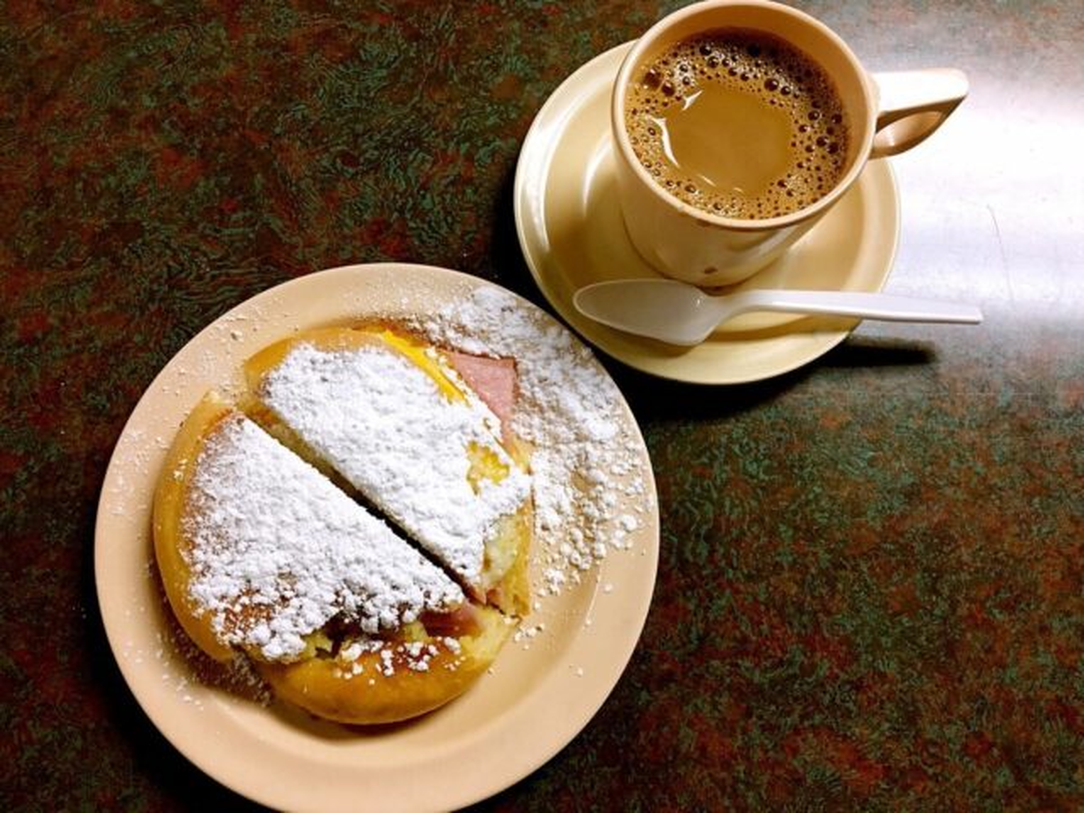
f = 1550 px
Question: width of the saucer at pixel <605, 249>? Use a full sentence.
Answer: To fit around the saucer at pixel <605, 249>, the fingers should spread 13.4 cm.

Question: how far the white plastic spoon at pixel <708, 310> from the ham slice at pixel <490, 383>
Use a full sentence.
Answer: Measured point to point, the white plastic spoon at pixel <708, 310> and the ham slice at pixel <490, 383> are 8.3 cm apart.

Question: Tell me how long the pastry at pixel <307, 578> is, end to end. Use a full sentence.
Answer: Taking its longest dimension, the pastry at pixel <307, 578> measures about 12.7 cm.

Question: How far does the pastry at pixel <307, 578> sit from the saucer at pixel <605, 249>? Use a full sentence.
Answer: The distance separating the saucer at pixel <605, 249> and the pastry at pixel <307, 578> is roughly 16.1 cm.

Question: what length is the white plastic spoon at pixel <708, 310>
Use a full sentence.
Answer: In real life, the white plastic spoon at pixel <708, 310> is about 14.4 cm long.

